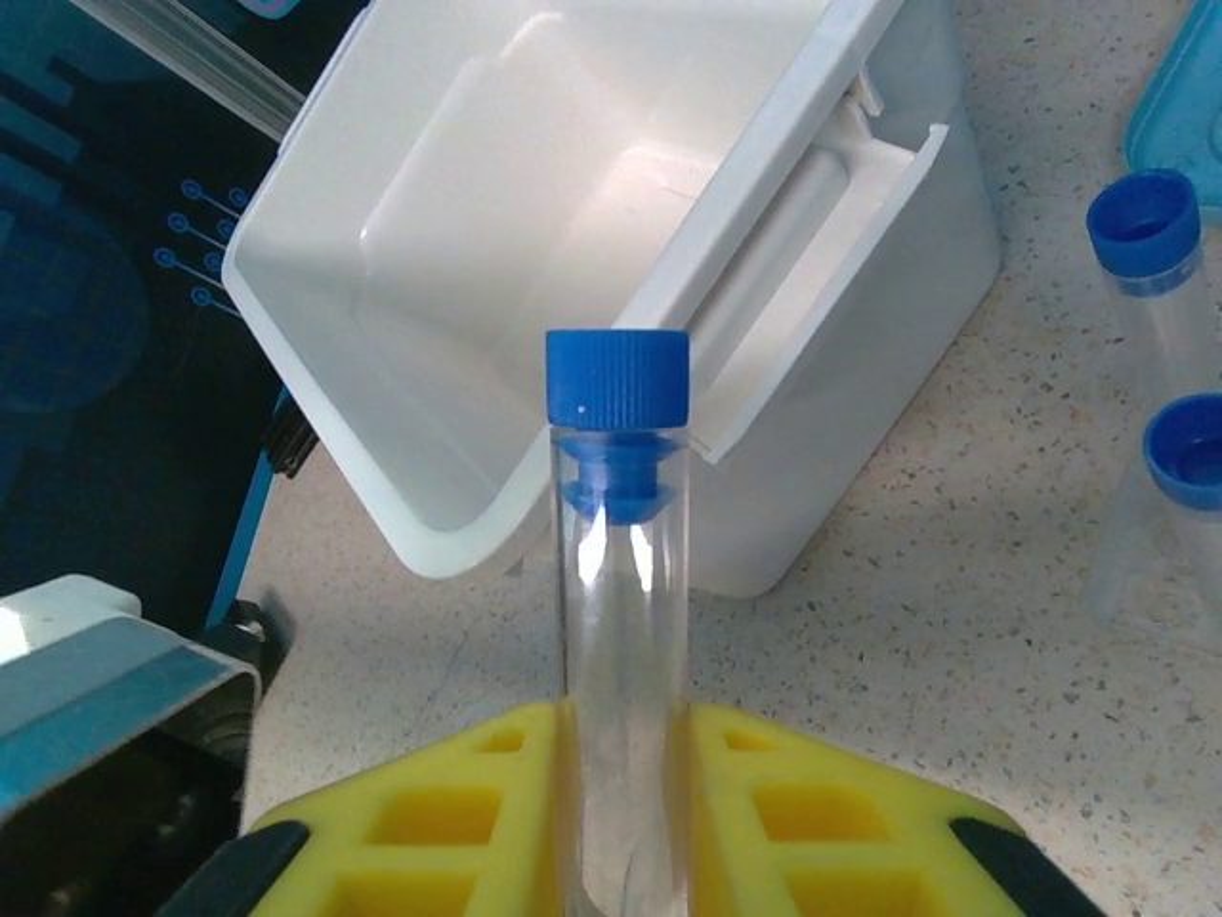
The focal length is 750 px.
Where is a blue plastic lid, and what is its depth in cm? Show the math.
Location: (1142, 220)
Edges: (1129, 176), (1162, 274)
Size in pixels = sqrt((1162 - 1129)^2 + (274 - 176)^2) = 103 px
True size: about 1.8 cm
Distance = focal length * true size / size in pixels = 750 * 1.8 / 103 = 13.1 cm
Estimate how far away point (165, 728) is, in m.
0.097
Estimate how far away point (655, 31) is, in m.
0.349
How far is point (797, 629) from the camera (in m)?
0.311
